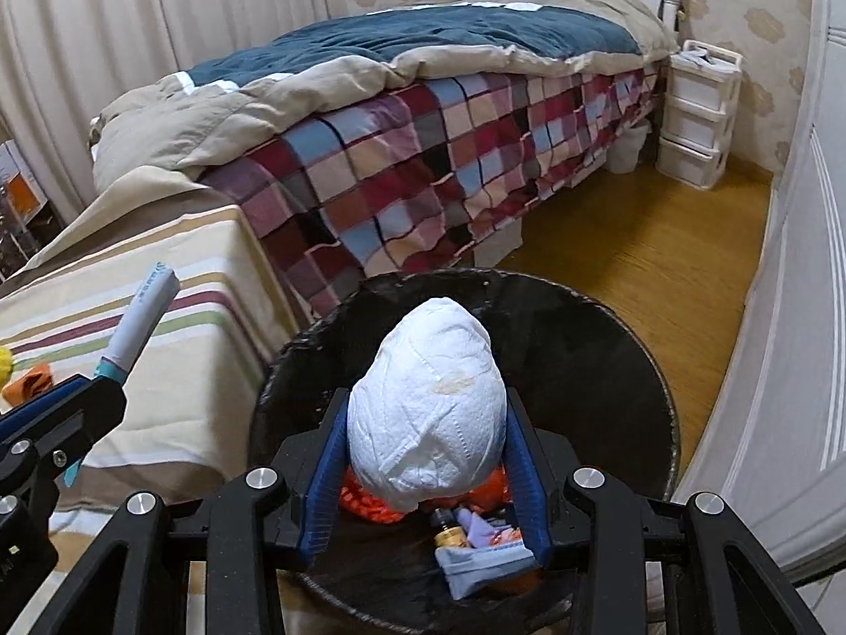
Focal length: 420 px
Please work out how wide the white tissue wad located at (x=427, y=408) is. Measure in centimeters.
4.1 centimeters
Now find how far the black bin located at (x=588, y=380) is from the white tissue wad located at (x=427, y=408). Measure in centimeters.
22.8 centimeters
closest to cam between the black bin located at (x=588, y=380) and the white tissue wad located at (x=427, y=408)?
the white tissue wad
